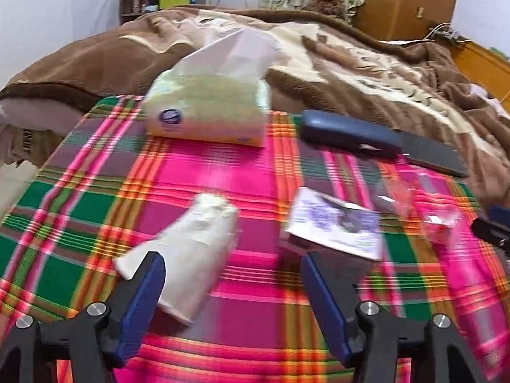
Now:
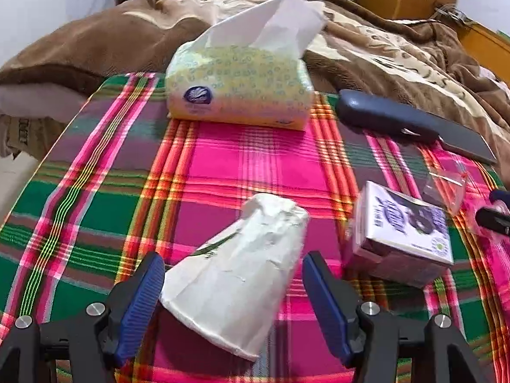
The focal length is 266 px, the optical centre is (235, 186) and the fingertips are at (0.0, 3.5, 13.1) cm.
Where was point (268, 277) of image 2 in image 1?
[196, 255]
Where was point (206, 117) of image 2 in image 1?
[178, 135]
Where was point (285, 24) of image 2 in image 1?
[246, 55]
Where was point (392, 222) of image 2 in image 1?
[315, 220]
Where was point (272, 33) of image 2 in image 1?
[235, 63]
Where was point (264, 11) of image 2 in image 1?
[227, 44]
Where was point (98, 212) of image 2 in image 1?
[82, 207]
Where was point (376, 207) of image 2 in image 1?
[300, 207]
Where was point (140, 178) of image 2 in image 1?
[117, 182]
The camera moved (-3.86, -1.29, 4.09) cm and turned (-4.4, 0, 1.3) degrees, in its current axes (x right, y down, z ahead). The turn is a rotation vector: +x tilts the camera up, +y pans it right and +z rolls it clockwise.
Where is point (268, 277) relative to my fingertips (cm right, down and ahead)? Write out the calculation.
In image 1: (196, 255)
Lens distortion: small
Corrected for the turn = (196, 255) rotated by (4.4, 0, -1.3) degrees = (198, 234)
Shift in x = 198 - 268 = -70 px
Pixels from centre = 198 - 235 = -37 px
Depth = (focal length * move right - pixels from centre * move ahead) / shift = (266 * (-3.86) - (-37) * 4.09) / (-70) = (-1026.76 - (-151.33)) / (-70) = -875.43 / (-70) = 12.5 cm
Right of the camera ≈ 1.6 cm
Down from the camera ≈ 4.5 cm
Offset = (right, down, depth) - fingertips = (1.6, 4.5, 12.5) - (0.0, 3.5, 13.1) = (1.6, 1.0, -0.6) cm
If I closed now, would that point be between the fingertips? yes
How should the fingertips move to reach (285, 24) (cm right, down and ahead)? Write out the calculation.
In image 1: (246, 55)
Lens distortion: too large to triangulate
Depth by eye ≈ 20.5 cm
Right of the camera ≈ 4.5 cm
Down from the camera ≈ -14.6 cm
Offset = (right, down, depth) - fingertips = (4.5, -14.6, 20.5) - (0.0, 3.5, 13.1) = (4.5, -18.1, 7.4) cm
If I closed now, would that point be between the fingertips? no
